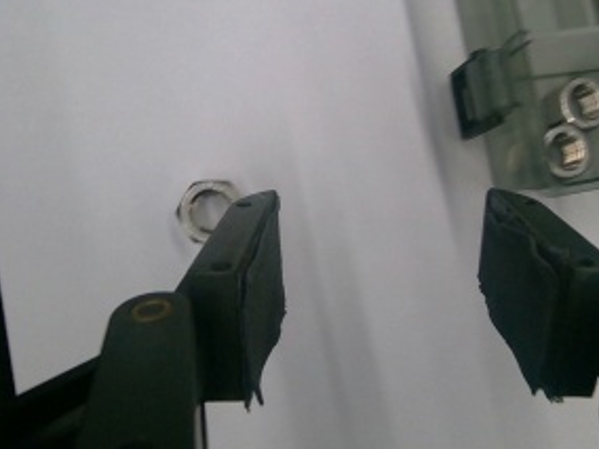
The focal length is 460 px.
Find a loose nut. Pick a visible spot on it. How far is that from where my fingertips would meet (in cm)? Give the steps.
Where the fingertips would meet: at (379, 222), depth ≈ 11.2 cm
Loose nut: at (203, 205), depth ≈ 16.3 cm
Forward = object depth − fingertip depth = 16.3 − 11.2 = 5.1 cm
Right of the fingertips ≈ -5.8 cm
Down from the fingertips ≈ -0.3 cm
Total distance = √(forward² + right² + down²) = √(5.1² + (-5.8)² + (-0.3)²) = 7.7 cm
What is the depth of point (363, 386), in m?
0.167
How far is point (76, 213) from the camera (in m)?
0.157
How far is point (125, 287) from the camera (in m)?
0.157
